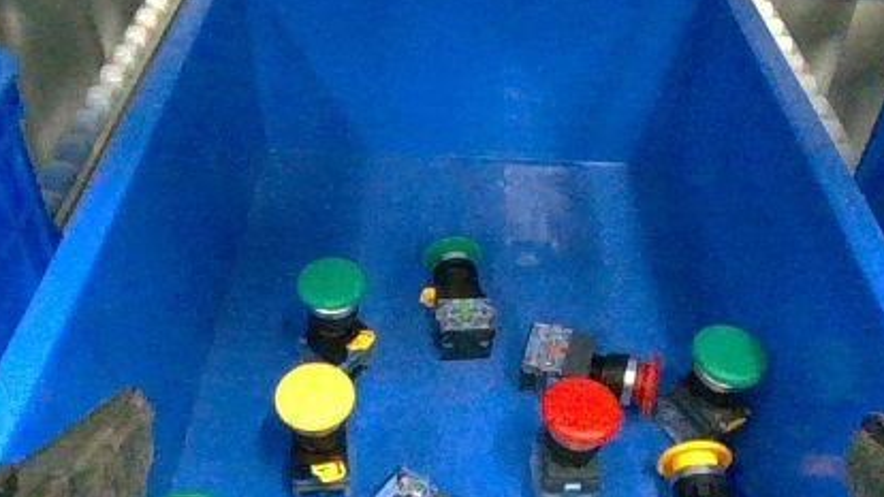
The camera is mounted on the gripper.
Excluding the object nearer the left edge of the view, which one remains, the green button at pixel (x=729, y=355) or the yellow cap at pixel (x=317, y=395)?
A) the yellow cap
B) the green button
B) the green button
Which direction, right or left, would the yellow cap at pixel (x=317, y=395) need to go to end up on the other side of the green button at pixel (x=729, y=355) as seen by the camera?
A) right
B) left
A) right
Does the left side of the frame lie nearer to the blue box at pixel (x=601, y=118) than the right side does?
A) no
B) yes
A) no
